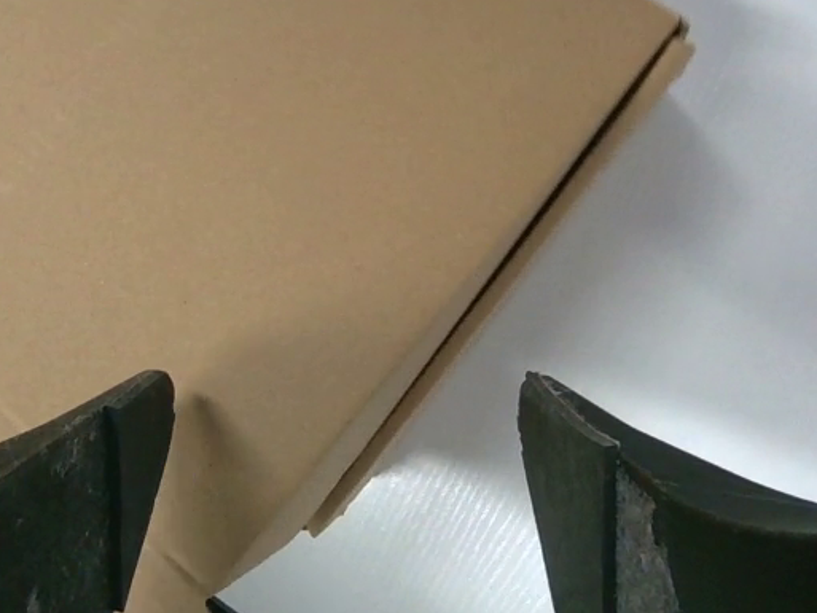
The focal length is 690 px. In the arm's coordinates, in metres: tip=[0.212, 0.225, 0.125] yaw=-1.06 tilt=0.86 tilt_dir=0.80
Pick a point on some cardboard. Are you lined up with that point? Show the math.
Cardboard: pixel (88, 155)
Spot straight below the gripper: (355, 385)
Gap right in the picture ≈ -0.071 m
Gap up in the picture ≈ 0.056 m
Picture right, in the arm's axes = (cos(yaw), sin(yaw)) = (cos(-1.06), sin(-1.06)) = (0.489, -0.872)
Picture up, in the arm's axes = (-sin(yaw), cos(yaw)) = (0.872, 0.489)
Move = gap right × picture right + gap up × picture up = -0.071 × (0.489, -0.872) + 0.056 × (0.872, 0.489) = (0.014, 0.089) m
Goal = tip + move = (0.212, 0.225) + (0.014, 0.089) = (0.226, 0.314) m
Distance to move = √(0.014² + 0.089²) = 0.090 m
Lined up (within 0.02 m)? 0.090 ≥ 0.02, so no
